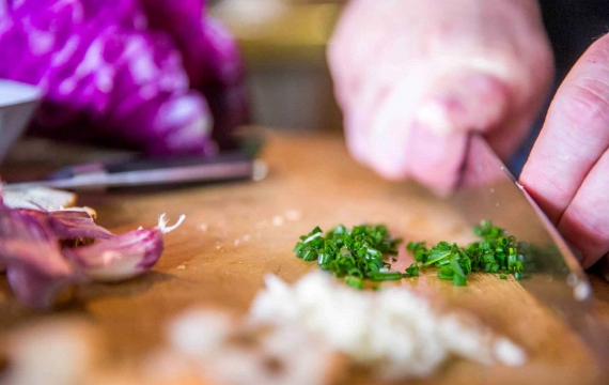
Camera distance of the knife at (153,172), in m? 0.428
